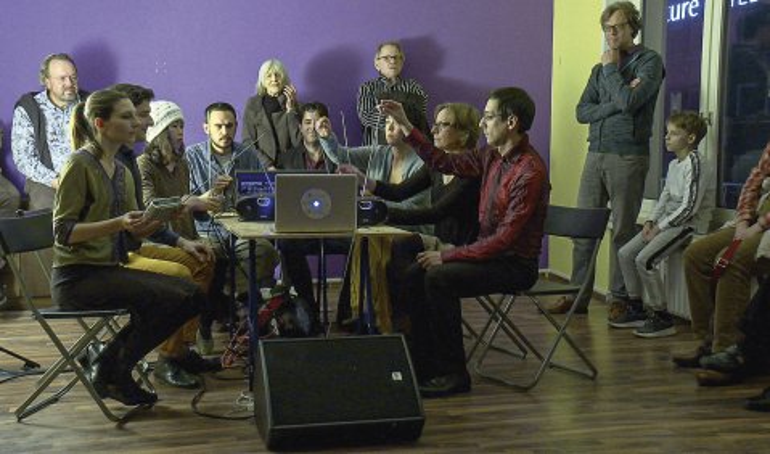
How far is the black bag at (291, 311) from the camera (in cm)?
414.5
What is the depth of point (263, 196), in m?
4.05
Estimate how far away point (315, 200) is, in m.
3.48
